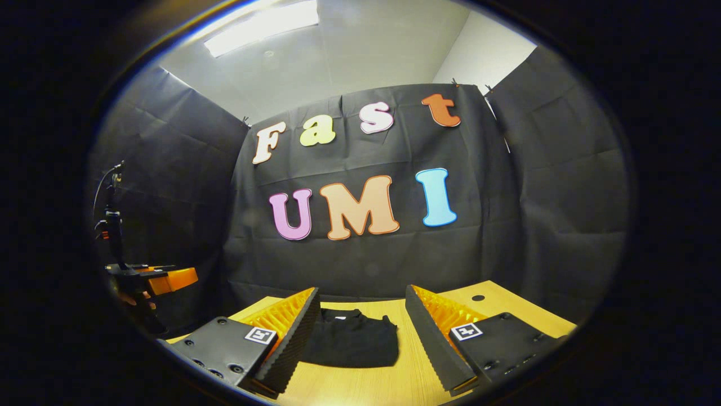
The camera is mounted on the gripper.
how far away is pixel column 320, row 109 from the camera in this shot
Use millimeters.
Its depth is about 1043 mm.
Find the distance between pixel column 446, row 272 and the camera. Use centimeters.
Depth: 77.5 cm.
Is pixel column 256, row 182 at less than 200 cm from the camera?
yes
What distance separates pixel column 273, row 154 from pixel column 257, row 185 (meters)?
They're about 0.256 m apart.
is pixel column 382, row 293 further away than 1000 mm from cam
no
